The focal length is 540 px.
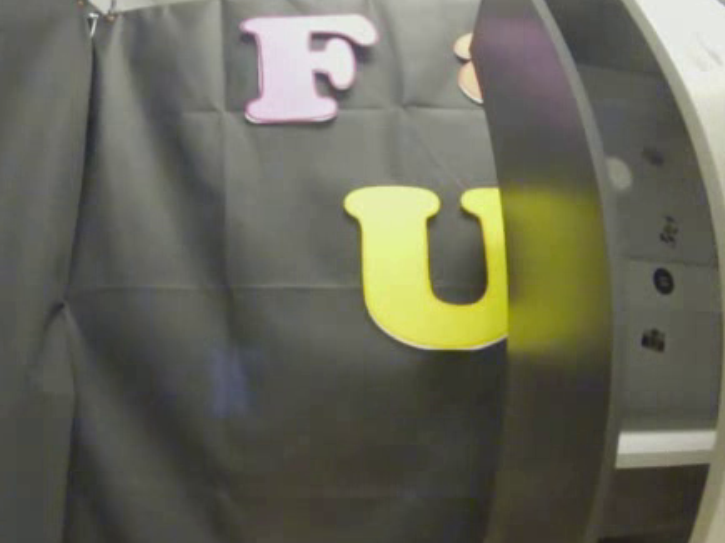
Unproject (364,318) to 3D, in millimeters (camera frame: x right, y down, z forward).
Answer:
(4, 97, 972)

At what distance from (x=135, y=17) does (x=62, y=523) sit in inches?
55.01

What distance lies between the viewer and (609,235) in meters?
0.46

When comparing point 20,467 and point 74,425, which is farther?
point 74,425

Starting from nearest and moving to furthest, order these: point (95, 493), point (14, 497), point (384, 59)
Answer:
point (14, 497) → point (95, 493) → point (384, 59)

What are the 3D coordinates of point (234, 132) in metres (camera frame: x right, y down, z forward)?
(-0.249, -0.339, 1.075)

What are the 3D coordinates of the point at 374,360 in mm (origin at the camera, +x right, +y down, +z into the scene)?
(24, 179, 953)

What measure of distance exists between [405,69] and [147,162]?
2.041 ft

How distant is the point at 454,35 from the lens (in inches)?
46.26

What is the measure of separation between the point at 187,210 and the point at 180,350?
321 millimetres

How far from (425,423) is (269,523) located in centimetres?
36.2

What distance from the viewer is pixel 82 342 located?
0.93 metres

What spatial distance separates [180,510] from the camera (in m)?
0.88

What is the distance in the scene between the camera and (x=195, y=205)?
1.02m

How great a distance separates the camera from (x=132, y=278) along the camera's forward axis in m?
0.96

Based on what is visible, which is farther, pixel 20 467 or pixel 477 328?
pixel 477 328

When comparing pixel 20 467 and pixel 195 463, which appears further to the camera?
pixel 195 463

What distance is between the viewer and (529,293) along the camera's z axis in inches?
27.53

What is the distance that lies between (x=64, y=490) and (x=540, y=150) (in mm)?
1027

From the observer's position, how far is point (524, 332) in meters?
0.71

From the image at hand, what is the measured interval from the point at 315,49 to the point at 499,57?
55.8cm

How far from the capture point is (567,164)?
540 millimetres

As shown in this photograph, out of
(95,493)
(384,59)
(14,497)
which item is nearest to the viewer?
(14,497)
